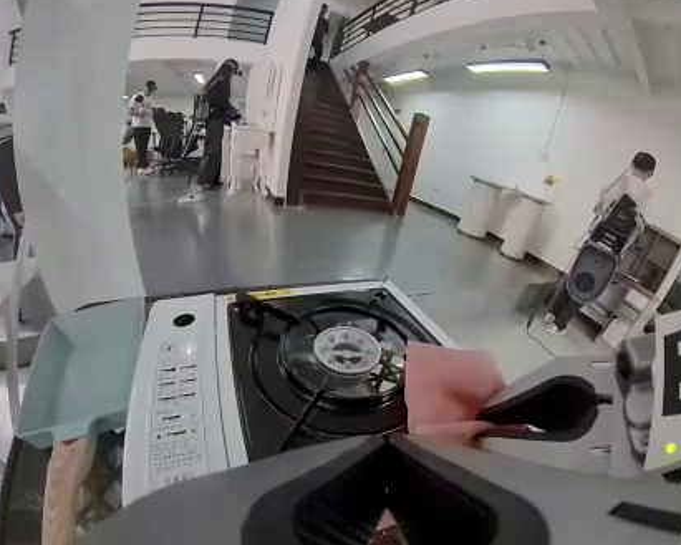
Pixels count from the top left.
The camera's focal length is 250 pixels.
Q: Between the surface at 497,439 and the surface at 461,224, which is further from where the shot was taken? Reply in plain English.
A: The surface at 461,224 is deeper.
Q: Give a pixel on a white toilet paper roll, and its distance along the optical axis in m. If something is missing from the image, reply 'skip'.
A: skip
Q: What is the distance between the camera and the surface at 244,163? Reply in plain English.
A: Close to 2.86 m.
Q: Give a pixel on a control panel, and its distance along the optical axis in m. If something is missing from the image, reply 'skip'.
A: 176,398, 0.16 m
